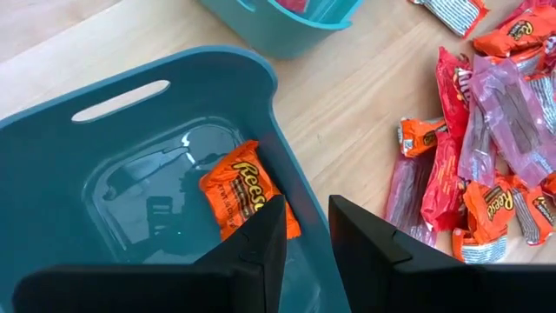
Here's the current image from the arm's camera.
How much higher or lower than the tool line is the orange wrapper at (524,34), as seen by the wrist camera? [cm]
7.6cm up.
Relative to the gripper, how far over to the left or right is the orange wrapper at (524,34)? [cm]
21.9cm right.
hmm, the pink wrapper at (505,96)... left of my hand or right?
Right.
How far must you still advance to be level with the pink wrapper at (505,96)? [cm]
About 15.9cm.
